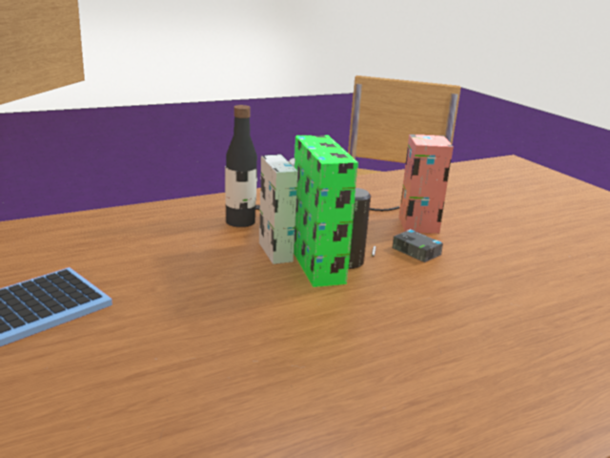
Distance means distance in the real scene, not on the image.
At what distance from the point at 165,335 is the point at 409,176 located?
1.932 ft

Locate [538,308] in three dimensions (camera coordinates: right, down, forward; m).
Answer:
(0.373, 0.127, 0.989)

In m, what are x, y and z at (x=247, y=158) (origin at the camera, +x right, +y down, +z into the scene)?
(-0.108, -0.131, 1.163)

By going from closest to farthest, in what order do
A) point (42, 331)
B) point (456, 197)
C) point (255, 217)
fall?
point (42, 331) → point (255, 217) → point (456, 197)

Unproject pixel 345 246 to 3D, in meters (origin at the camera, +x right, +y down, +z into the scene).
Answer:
(0.065, 0.028, 0.996)

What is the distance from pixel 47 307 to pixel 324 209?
42.9cm

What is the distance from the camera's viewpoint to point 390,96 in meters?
2.495

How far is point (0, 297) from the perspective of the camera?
2.957ft

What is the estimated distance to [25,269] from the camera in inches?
39.90

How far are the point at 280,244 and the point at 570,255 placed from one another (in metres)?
0.560

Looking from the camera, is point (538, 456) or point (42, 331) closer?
point (538, 456)

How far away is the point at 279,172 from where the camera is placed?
1014 millimetres

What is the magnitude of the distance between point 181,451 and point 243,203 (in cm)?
60.3

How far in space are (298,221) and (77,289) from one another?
37.4 centimetres

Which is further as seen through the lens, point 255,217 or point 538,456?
point 255,217

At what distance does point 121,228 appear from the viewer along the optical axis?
3.874 feet

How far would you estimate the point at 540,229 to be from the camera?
129.2 cm

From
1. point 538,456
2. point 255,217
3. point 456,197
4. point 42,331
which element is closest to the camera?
point 538,456

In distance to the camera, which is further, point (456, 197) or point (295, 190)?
point (456, 197)

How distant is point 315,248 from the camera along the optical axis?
0.986 m

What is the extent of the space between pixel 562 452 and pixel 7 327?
71.0cm

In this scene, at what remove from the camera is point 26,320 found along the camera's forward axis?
84.9 centimetres

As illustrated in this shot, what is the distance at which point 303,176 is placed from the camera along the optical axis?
40.38 inches
